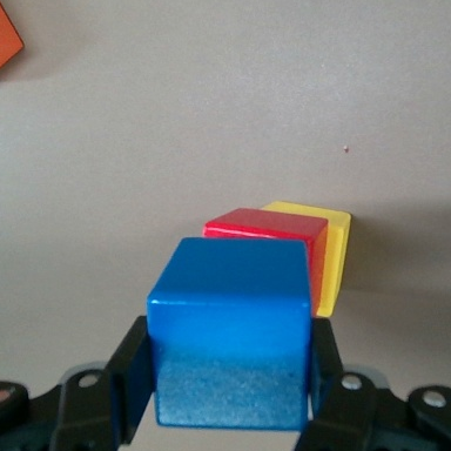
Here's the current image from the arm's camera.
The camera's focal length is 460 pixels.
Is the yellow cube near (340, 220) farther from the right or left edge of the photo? left
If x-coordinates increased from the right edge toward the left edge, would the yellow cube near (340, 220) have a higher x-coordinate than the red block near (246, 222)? no
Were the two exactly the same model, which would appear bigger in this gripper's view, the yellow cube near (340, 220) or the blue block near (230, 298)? the blue block
